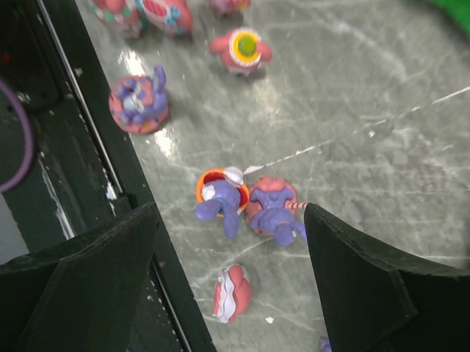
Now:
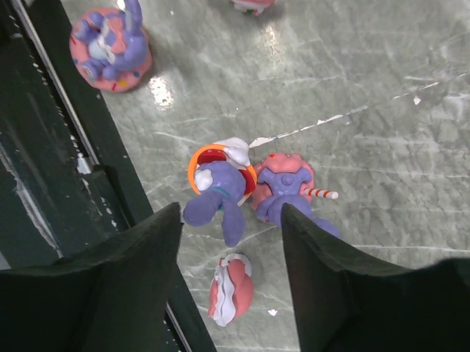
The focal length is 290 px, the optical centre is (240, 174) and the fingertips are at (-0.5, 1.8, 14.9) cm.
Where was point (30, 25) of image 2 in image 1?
[78, 89]
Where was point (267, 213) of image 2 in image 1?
[259, 223]
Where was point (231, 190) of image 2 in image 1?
[229, 199]
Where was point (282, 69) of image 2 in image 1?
[266, 113]
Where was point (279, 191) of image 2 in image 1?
[268, 205]
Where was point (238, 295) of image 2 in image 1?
[237, 294]
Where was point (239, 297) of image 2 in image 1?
[239, 295]
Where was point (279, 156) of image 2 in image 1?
[267, 179]
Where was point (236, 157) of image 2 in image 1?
[233, 177]
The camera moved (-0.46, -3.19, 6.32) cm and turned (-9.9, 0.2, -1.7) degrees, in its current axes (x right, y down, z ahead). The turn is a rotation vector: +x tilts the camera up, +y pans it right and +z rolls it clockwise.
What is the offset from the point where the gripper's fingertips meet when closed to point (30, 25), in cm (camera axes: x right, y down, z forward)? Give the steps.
In image 1: (78, 89)
Lens distortion: small
Without the rotation = (78, 89) rotated by (9.9, -0.2, 1.7) degrees = (69, 26)
Shift in x = 69 - 30 = 39 px
Pixels from centre = 69 - 240 = -171 px
Depth = (focal length * move right - pixels from centre * move ahead) / shift = (290 * (-0.46) - (-171) * 6.32) / 39 = (-133.4 - (-1080.72)) / 39 = 947.32 / 39 = 24.3 cm
Right of the camera ≈ -17.8 cm
Down from the camera ≈ -12.7 cm
Offset = (right, down, depth) - fingertips = (-17.8, -12.7, 24.3) - (-0.5, 1.8, 14.9) = (-17.3, -14.5, 9.4) cm
Is that point where the fingertips would close? no
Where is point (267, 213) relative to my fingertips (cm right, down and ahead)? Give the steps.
In image 1: (259, 223)
Lens distortion: small
Without the rotation = (259, 223) rotated by (9.9, -0.2, 1.7) degrees = (257, 173)
Shift in y = 173 - 213 = -40 px
Pixels from centre = 173 - 174 = -1 px
Depth = (focal length * move down - pixels from centre * move ahead) / shift = (290 * (-3.19) - (-1) * 6.32) / (-40) = (-925.1 - (-6.32)) / (-40) = -918.78 / (-40) = 23.0 cm
Right of the camera = (x - centre x) * depth / focal length = (267 - 240) * 23.0 / 290 = 2.1 cm
Down from the camera = (y - centre y) * depth / focal length = (213 - 174) * 23.0 / 290 = 3.1 cm
Offset = (right, down, depth) - fingertips = (2.1, 3.1, 23.0) - (-0.5, 1.8, 14.9) = (2.6, 1.3, 8.1) cm
Is that point where the fingertips would close? no
